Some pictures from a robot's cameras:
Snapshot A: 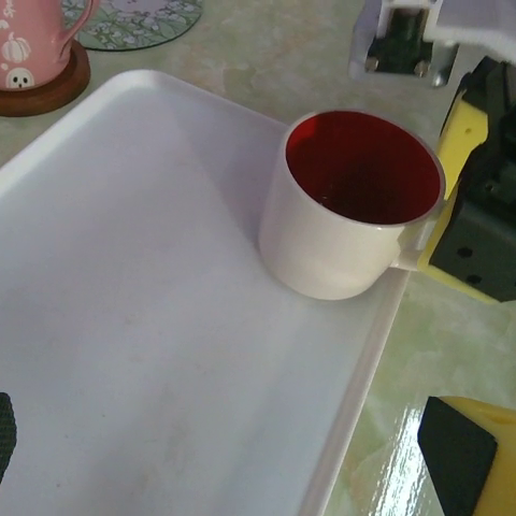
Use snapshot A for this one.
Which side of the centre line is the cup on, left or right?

Right

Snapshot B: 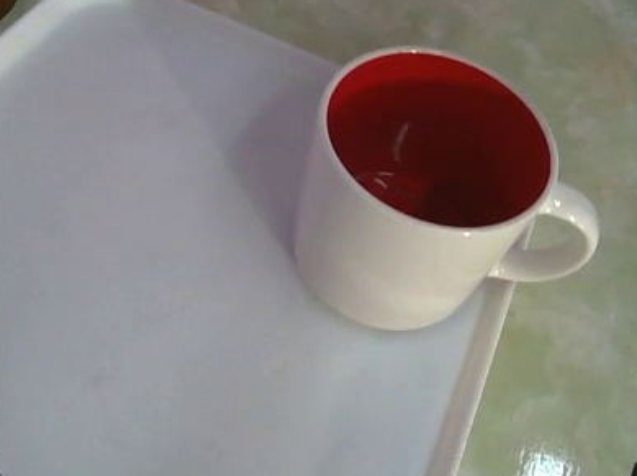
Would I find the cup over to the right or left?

Right

